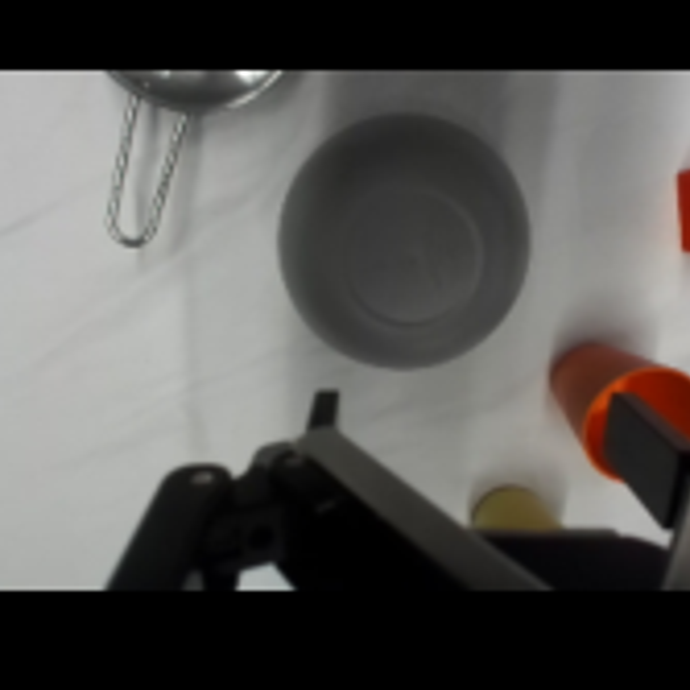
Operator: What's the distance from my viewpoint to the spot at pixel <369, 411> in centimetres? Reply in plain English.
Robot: About 39.1 cm from the camera.
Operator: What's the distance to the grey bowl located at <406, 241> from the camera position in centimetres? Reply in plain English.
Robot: The grey bowl located at <406, 241> sits about 29.8 cm away.
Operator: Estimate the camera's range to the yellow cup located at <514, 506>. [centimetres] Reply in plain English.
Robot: It's roughly 38.4 cm from the lens.
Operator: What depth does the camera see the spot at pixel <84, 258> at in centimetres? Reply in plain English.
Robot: About 36.2 cm from the camera.
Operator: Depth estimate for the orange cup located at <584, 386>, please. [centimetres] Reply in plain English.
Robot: It's roughly 32.6 cm from the lens.
